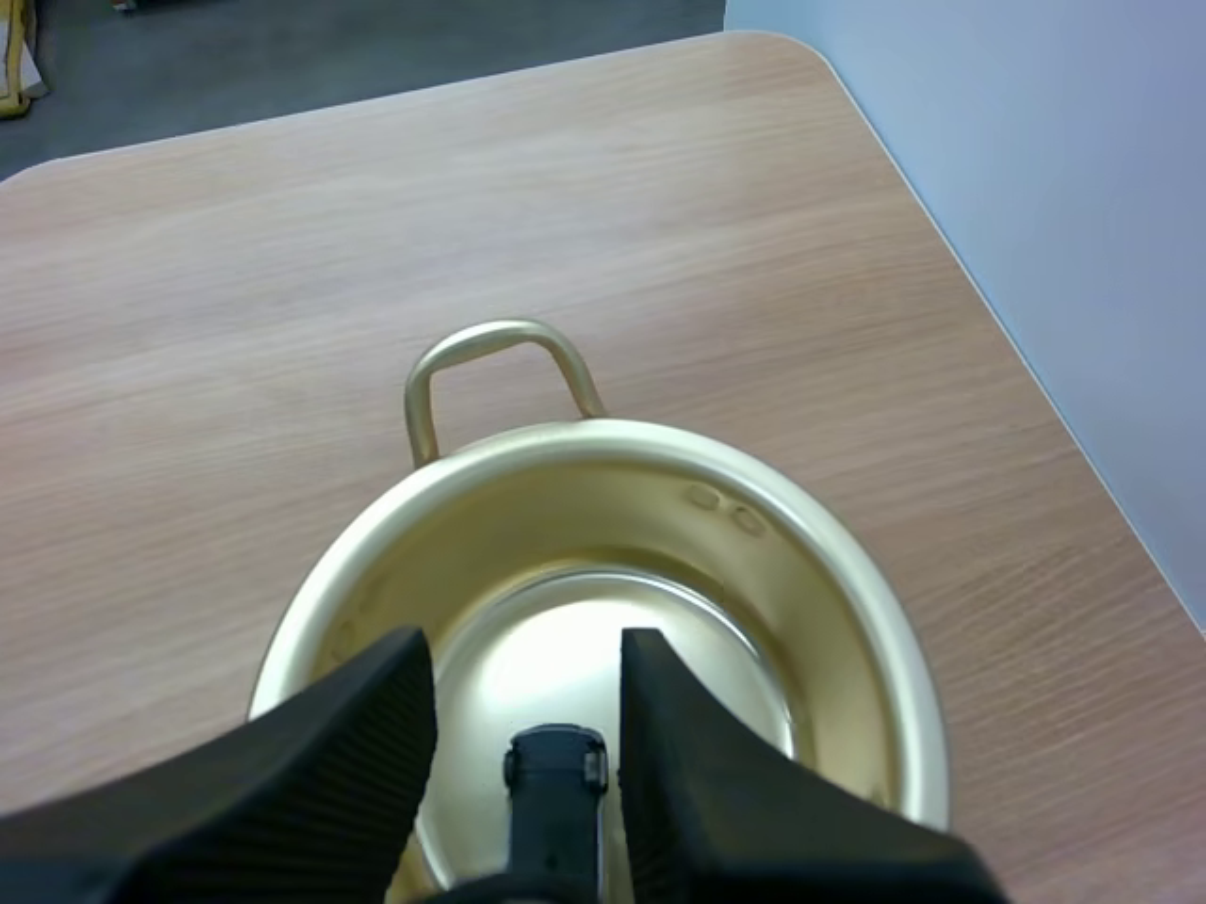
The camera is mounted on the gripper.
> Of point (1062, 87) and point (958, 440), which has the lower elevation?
point (958, 440)
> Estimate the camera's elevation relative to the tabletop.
roughly 0.252 m
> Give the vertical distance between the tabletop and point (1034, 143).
roughly 0.072 m
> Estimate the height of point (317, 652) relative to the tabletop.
roughly 0.067 m
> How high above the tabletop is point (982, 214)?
roughly 0.032 m
